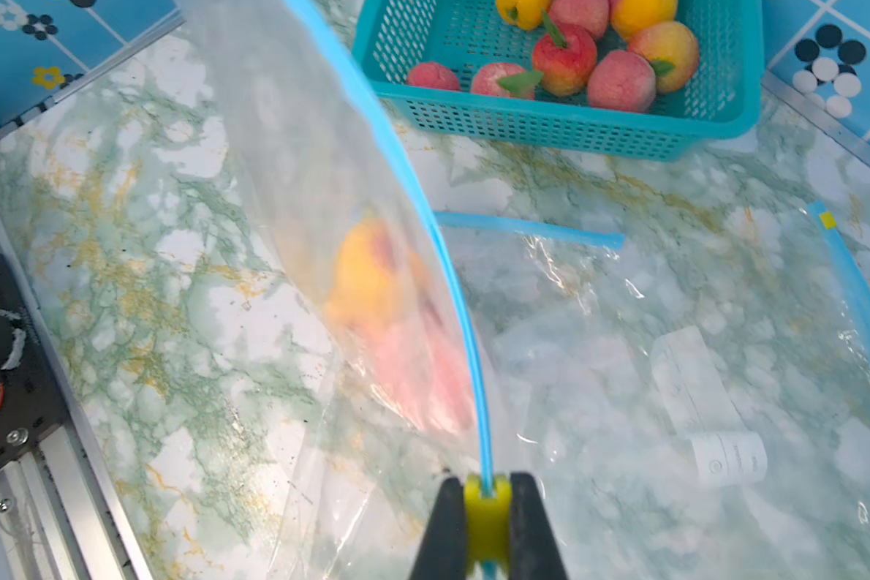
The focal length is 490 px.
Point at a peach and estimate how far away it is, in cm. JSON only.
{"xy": [621, 81], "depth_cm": 45.3}
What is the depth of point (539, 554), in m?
0.074
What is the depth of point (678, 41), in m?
0.464
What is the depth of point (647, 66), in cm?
45.9
